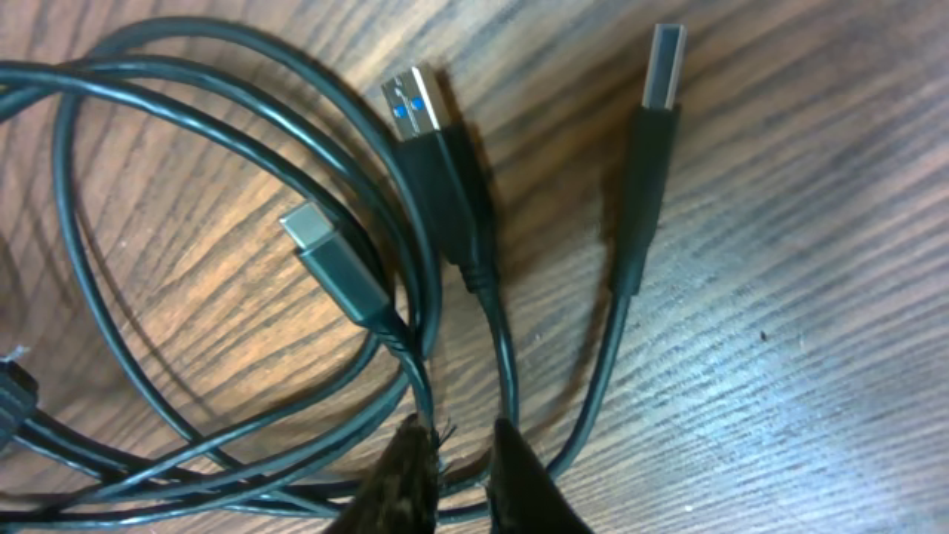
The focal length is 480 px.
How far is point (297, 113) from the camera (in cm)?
11.1
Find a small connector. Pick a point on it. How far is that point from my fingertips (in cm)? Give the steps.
Where the fingertips would meet: pixel (469, 441), depth ≈ 9.5 cm
Small connector: pixel (412, 94), depth ≈ 9.7 cm
Forward = object depth - fingertip depth = 9.7 - 9.5 = 0.2 cm
Right of the fingertips ≈ -1.1 cm
Down from the fingertips ≈ -6.9 cm
Straight-line distance = √(forward² + right² + down²) = √(0.2² + (-1.1)² + (-6.9)²) = 7.0 cm
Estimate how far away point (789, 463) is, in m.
0.116
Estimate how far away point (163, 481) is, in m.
0.168
